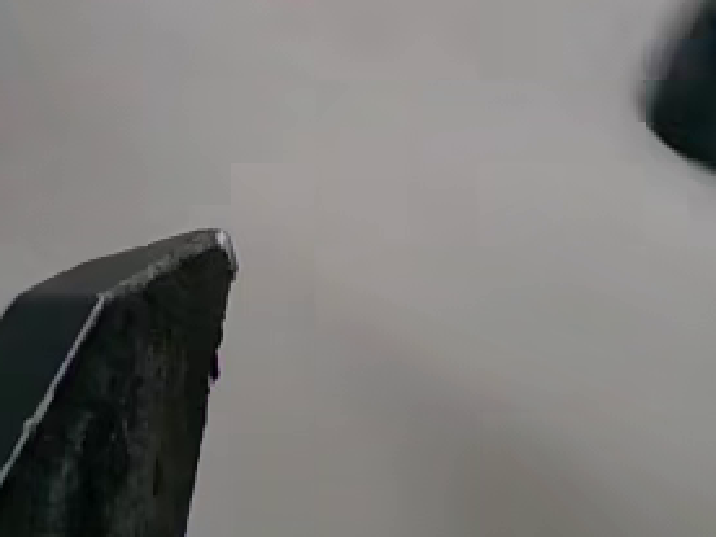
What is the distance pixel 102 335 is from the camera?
0.243ft

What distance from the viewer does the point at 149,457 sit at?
0.081m

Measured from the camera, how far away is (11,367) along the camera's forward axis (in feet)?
0.229

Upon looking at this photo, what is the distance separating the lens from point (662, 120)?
0.661ft

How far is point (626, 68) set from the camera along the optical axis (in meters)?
0.215

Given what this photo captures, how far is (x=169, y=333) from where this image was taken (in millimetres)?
86

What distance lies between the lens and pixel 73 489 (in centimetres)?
6.9

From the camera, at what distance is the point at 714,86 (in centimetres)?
19.9

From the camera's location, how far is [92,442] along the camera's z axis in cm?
7.2
